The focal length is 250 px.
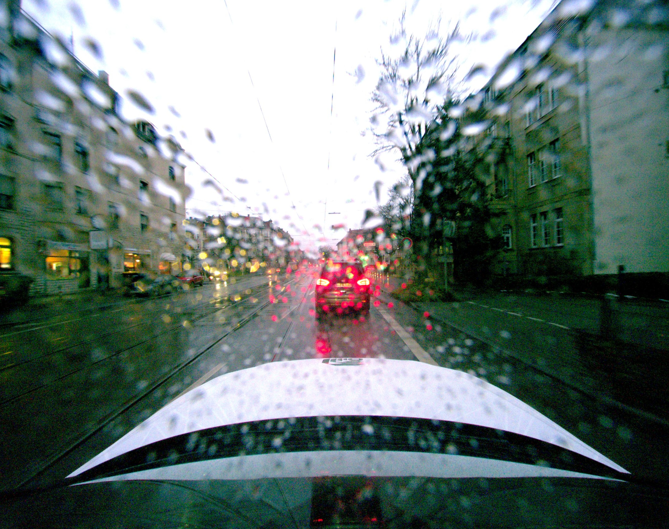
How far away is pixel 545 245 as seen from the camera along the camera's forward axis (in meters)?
15.9

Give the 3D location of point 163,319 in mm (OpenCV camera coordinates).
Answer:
(-5659, 1779, 8060)

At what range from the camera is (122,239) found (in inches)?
895

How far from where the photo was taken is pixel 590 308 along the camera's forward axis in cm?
704

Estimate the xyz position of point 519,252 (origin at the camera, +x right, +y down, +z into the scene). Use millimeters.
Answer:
(12725, -758, 17686)

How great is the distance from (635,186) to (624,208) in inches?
51.7

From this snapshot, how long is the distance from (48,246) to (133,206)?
968 centimetres

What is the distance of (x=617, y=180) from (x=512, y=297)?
1077 centimetres

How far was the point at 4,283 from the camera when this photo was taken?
11.6 metres

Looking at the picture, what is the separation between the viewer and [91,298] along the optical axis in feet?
49.5

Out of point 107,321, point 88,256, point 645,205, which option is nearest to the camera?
point 107,321

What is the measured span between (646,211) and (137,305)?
30.4m

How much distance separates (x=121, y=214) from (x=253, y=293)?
695 inches

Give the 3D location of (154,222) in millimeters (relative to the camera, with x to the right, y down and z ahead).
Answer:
(-20208, -4406, 27395)

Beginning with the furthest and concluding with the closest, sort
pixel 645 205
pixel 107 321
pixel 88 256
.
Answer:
pixel 88 256 > pixel 645 205 > pixel 107 321

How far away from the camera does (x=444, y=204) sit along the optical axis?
54.6ft

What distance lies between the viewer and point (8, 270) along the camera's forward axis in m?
14.6

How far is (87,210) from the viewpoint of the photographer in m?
18.4

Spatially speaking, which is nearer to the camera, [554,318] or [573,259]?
[554,318]

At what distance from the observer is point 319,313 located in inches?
299

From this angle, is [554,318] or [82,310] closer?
[554,318]

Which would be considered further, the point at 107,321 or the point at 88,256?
the point at 88,256

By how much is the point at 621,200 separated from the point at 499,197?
18.4 feet
